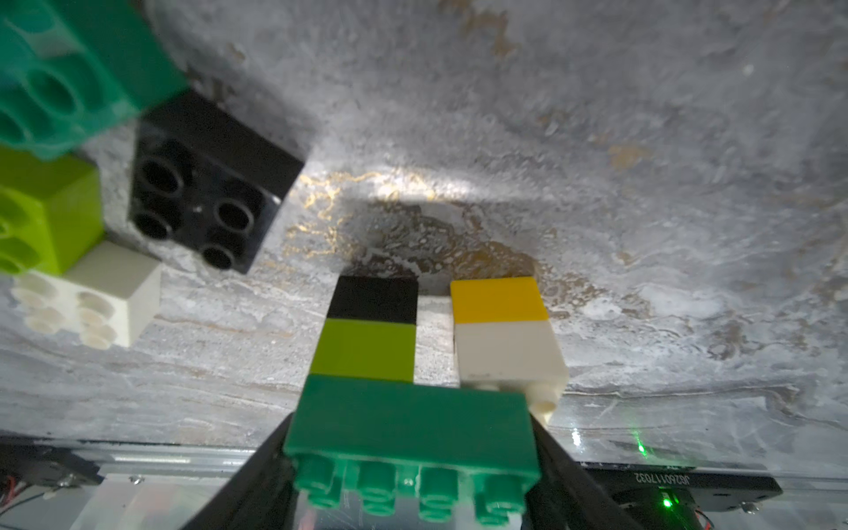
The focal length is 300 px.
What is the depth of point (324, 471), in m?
0.07
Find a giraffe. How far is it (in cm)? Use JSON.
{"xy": [403, 414], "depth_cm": 7.8}
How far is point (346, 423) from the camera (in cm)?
7.6
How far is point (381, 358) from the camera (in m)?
0.09
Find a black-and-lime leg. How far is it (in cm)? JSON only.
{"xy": [367, 330], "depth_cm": 9.6}
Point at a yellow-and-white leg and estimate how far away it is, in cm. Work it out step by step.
Position in the image: (504, 330)
Opposite edges: (455, 356), (561, 349)
Size in the image = sqrt((561 - 455)**2 + (356 - 349)**2) = 106 px
Actual size ~ 3.2 cm
Depth = focal length * actual size / size in the image = 300 * 3.2 / 106 = 9.1 cm
